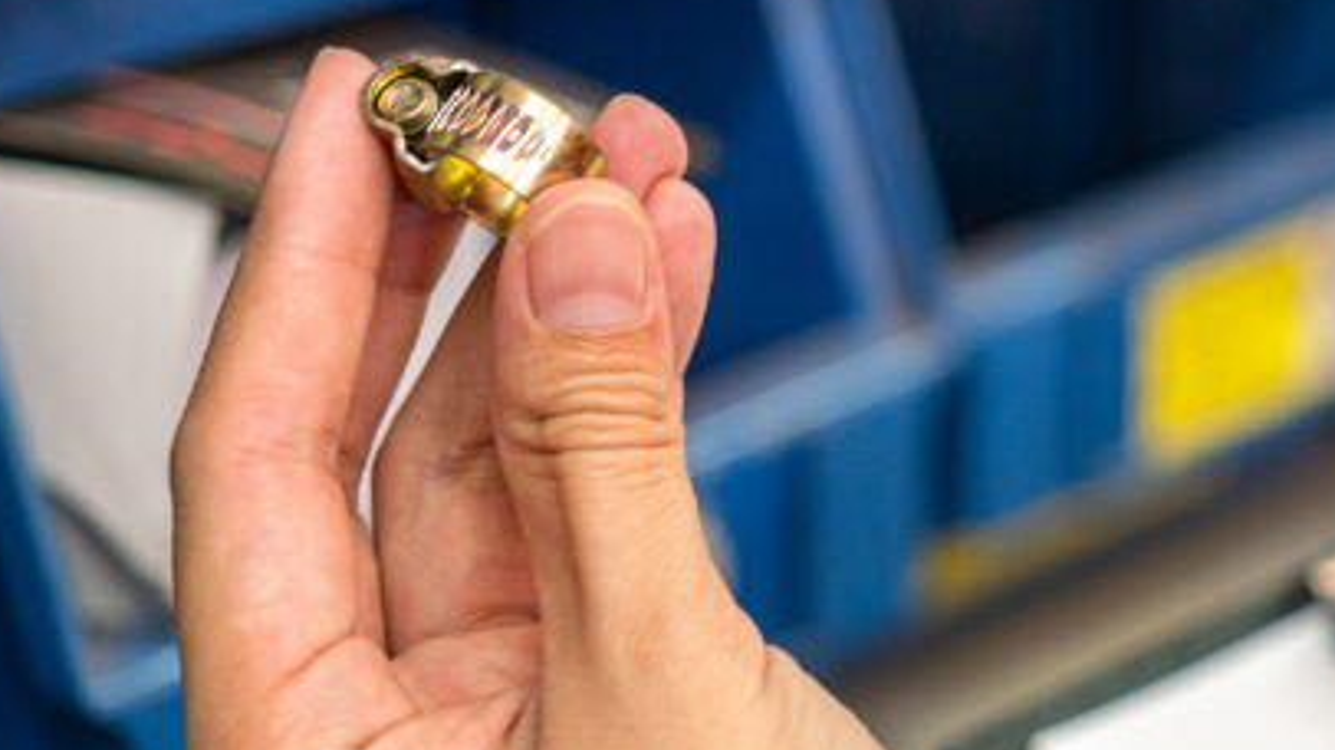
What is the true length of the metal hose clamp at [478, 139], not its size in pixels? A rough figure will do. 33 millimetres.
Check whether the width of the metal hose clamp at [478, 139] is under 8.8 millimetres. No.
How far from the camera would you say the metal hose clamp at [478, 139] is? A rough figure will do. 721 millimetres.
